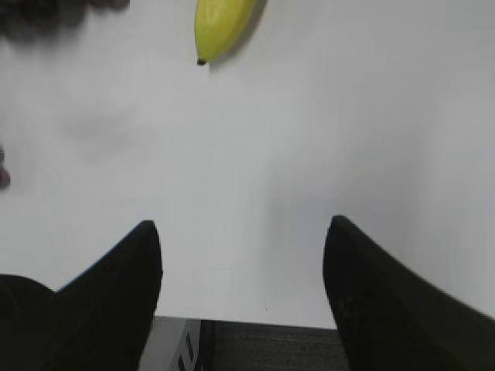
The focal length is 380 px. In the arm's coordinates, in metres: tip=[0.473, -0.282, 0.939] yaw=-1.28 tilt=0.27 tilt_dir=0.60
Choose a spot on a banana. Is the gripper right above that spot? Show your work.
Banana: at (222, 19)
Going straight down, the gripper lands at: (259, 170)
Offset right in the image ≈ -0.021 m
Offset up in the image ≈ 0.096 m
Image right, in the arm's axes = (cos(yaw), sin(yaw)) = (cos(-1.28), sin(-1.28)) = (0.287, -0.958)
Image up, in the arm's axes = (-sin(yaw), cos(yaw)) = (0.958, 0.287)
Move = offset right × image right + offset up × image up = -0.021 × (0.287, -0.958) + 0.096 × (0.958, 0.287) = (0.086, 0.048) m
Goal = tip + move = (0.473, -0.282) + (0.086, 0.048) = (0.559, -0.234) m
Distance to move = √(0.086² + 0.048²) = 0.098 m
Lined up (within 0.02 m)? 0.098 ≥ 0.02, so no
